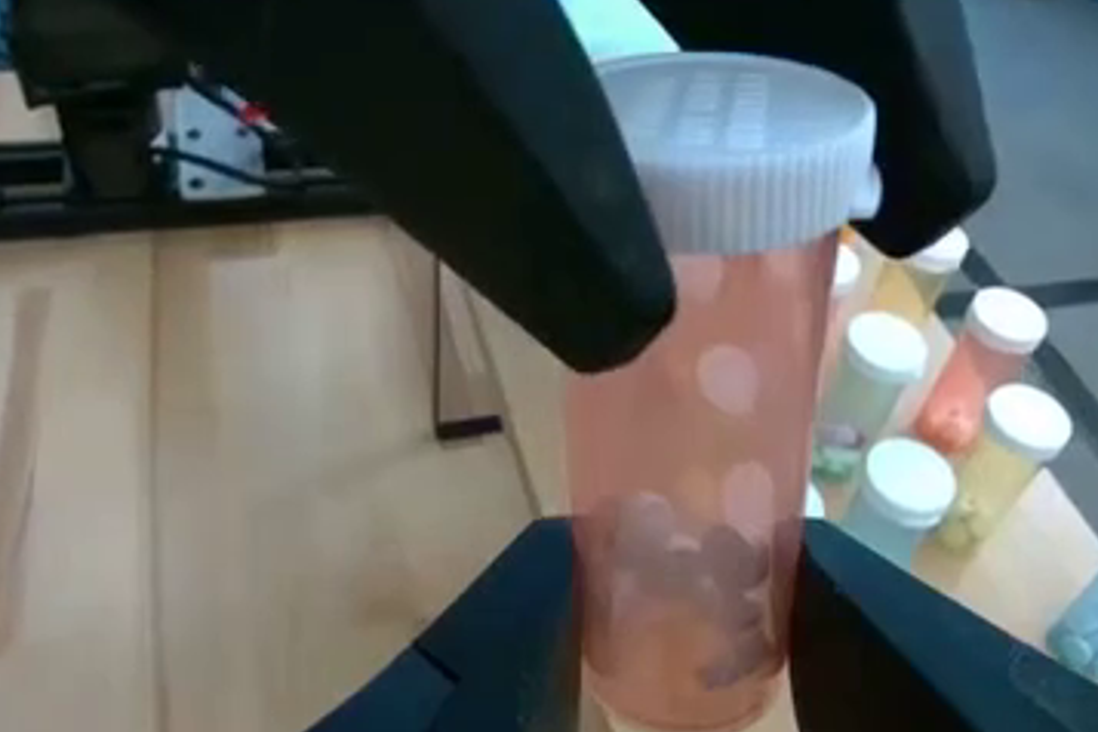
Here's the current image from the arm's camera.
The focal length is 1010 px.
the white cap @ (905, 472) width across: 1.0 inches
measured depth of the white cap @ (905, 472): 11.3 inches
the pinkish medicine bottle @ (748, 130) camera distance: 2.8 inches
